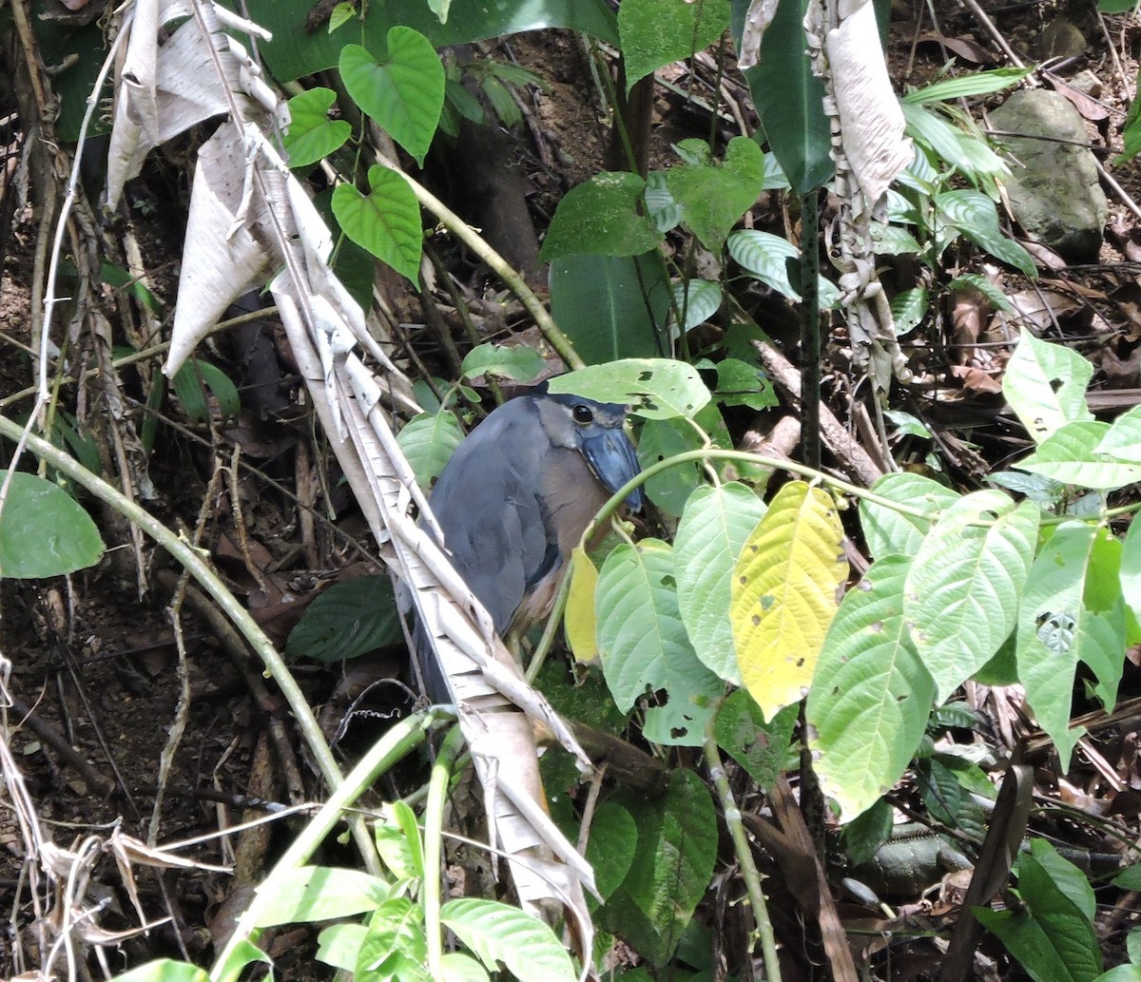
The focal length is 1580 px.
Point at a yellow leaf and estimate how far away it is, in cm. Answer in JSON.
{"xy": [786, 595], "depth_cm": 167.8}
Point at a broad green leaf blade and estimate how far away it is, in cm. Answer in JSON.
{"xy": [867, 692], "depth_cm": 162.7}
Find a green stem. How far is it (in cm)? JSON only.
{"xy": [437, 844], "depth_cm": 159.6}
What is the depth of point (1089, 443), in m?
1.60
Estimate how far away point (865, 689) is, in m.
1.63
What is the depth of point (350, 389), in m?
1.82
